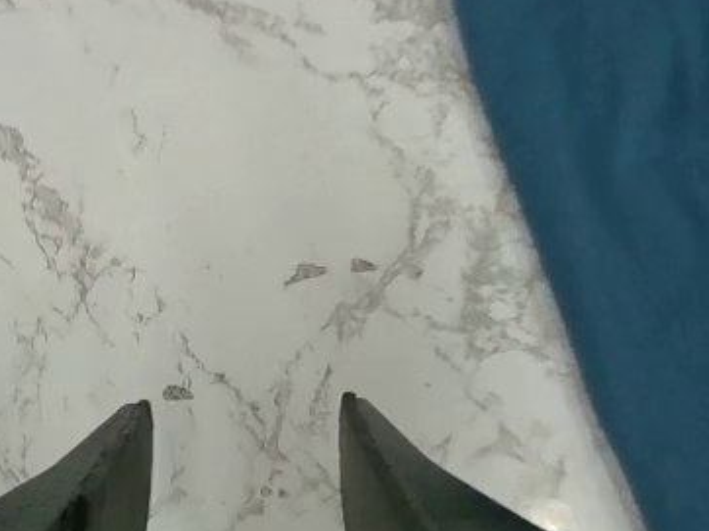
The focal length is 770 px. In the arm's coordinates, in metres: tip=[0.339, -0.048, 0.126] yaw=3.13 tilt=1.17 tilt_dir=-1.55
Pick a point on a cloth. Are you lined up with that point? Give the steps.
Cloth: at (661, 6)
Where the gripper would land if lowered vertically: (271, 476)
Error right in the picture ≈ 0.147 m
Error up in the picture ≈ 0.168 m
Picture right, in the arm's axes = (cos(yaw), sin(yaw)) = (cos(3.13), sin(3.13)) = (-1.000, 0.012)
Picture up, in the arm's axes = (-sin(yaw), cos(yaw)) = (-0.012, -1.000)
Move = error right × picture right + error up × picture up = 0.147 × (-1.000, 0.012) + 0.168 × (-0.012, -1.000) = (-0.149, -0.166) m
Target = tip + move = (0.339, -0.048) + (-0.149, -0.166) = (0.190, -0.214) m
Length of the move = √((-0.149)² + (-0.166)²) = 0.223 m
Lined up (within 0.02 m)? 0.223 ≥ 0.02, so no
